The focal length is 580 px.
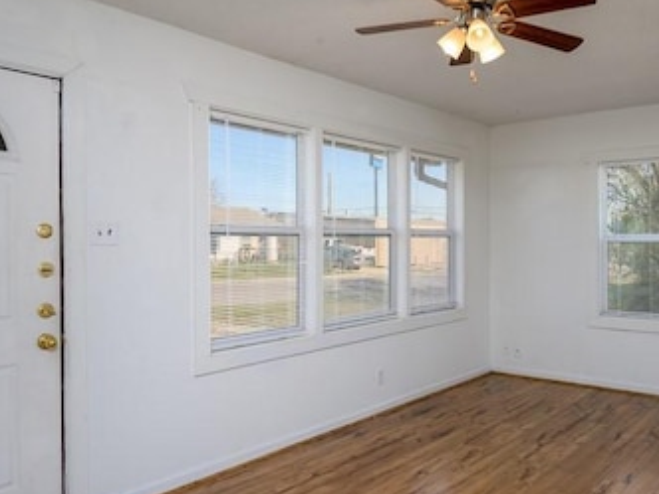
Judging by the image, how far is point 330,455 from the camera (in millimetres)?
3822

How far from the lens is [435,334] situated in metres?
5.34

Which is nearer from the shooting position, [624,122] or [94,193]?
[94,193]

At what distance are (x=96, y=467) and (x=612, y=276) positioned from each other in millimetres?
4428

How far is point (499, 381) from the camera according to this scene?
557 cm

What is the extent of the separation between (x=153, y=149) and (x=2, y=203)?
79 centimetres

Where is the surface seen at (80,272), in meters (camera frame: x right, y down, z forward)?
(-1.21, 0.14, 3.19)

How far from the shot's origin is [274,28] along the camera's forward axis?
3.52 metres

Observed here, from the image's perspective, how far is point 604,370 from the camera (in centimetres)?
511

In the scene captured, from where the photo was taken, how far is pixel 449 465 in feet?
11.5

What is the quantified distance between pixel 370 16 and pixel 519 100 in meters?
2.13

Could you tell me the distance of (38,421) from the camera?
306 centimetres

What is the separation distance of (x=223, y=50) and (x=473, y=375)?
378cm

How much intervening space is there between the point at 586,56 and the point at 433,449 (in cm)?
280

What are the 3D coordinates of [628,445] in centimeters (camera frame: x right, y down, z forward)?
(205, 136, 361)

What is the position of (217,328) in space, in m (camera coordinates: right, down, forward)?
(-0.67, 0.52, 3.82)

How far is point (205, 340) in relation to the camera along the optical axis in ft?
12.0

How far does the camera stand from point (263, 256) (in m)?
4.09

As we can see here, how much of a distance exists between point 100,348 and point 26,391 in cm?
37

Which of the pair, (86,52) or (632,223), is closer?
(86,52)

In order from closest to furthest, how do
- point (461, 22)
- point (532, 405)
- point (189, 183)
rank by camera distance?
point (461, 22)
point (189, 183)
point (532, 405)

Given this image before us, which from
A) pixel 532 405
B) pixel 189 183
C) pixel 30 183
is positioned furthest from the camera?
pixel 532 405

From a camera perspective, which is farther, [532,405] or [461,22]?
[532,405]
